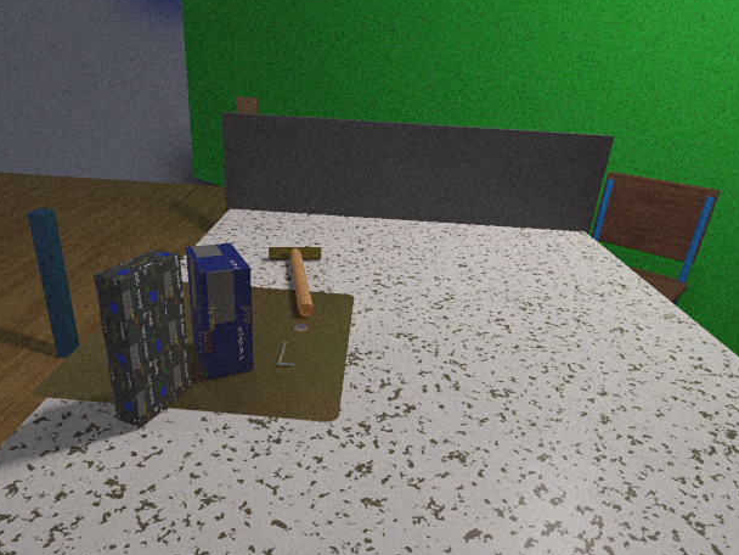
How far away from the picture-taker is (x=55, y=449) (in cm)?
52.8

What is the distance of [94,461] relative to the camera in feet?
1.696

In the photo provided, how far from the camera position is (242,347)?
67.4 cm

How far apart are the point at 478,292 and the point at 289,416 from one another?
516mm

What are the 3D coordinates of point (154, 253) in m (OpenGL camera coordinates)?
(-0.242, 0.027, -0.574)

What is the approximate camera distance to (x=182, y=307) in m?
0.601

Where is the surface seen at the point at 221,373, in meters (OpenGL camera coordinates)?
(-0.197, -0.127, -0.674)

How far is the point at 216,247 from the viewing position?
0.696 meters

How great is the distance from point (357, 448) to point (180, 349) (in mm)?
242

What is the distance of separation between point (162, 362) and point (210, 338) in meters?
0.077

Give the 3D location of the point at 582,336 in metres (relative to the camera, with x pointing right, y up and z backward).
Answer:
(0.348, -0.098, -0.866)

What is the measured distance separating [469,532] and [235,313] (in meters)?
0.370

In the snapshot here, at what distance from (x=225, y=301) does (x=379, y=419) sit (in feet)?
0.786

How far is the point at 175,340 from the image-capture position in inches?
23.58

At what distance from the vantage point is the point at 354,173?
1.389 m

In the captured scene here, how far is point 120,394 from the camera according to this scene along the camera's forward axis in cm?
56.1

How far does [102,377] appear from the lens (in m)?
0.652
